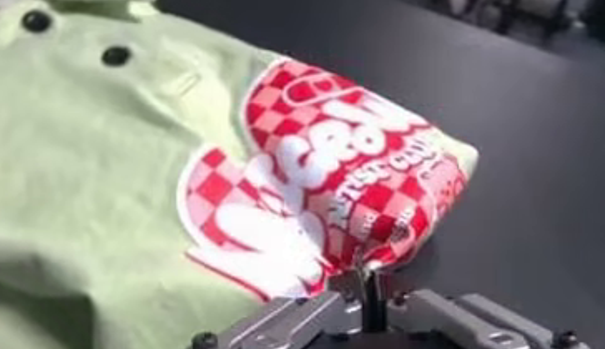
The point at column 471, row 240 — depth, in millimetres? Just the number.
272
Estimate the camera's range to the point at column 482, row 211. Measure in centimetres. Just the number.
29.2
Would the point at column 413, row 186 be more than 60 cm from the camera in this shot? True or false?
false
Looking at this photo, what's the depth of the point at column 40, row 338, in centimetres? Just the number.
18.6
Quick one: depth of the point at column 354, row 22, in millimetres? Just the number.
455
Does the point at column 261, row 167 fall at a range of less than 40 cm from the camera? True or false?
true
